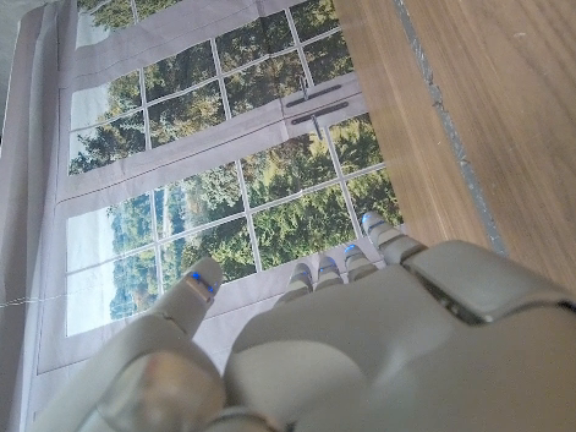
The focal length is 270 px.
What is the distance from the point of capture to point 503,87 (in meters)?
0.17

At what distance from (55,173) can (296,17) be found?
2.168 feet

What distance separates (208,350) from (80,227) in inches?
15.32

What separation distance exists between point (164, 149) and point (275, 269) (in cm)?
36.9

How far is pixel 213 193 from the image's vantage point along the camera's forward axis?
1.932 feet

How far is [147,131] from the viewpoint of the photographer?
26.86 inches

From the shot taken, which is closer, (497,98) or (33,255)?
(497,98)

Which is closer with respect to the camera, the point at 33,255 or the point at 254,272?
the point at 254,272

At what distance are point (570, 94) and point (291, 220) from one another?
0.43 m

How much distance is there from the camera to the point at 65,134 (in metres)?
0.74

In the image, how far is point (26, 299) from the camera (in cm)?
60.7

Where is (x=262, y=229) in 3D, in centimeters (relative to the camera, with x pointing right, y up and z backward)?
(-4.7, -2.5, -54.2)

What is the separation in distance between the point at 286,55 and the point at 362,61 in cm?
21.5

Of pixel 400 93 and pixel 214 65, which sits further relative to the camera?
pixel 214 65

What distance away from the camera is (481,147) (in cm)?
20.3

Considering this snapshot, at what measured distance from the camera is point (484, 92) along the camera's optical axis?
0.18 meters

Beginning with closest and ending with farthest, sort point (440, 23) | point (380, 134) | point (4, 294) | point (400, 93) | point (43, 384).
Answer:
1. point (440, 23)
2. point (400, 93)
3. point (380, 134)
4. point (43, 384)
5. point (4, 294)

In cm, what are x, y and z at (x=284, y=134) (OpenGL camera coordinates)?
(-0.4, 15.9, -59.1)

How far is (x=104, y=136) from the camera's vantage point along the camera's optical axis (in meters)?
0.71

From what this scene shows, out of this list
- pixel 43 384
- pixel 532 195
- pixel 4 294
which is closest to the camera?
pixel 532 195

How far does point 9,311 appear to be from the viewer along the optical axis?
1.952 feet

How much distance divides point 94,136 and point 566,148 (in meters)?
0.85

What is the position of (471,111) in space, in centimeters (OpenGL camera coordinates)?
(14.7, 7.6, -20.7)
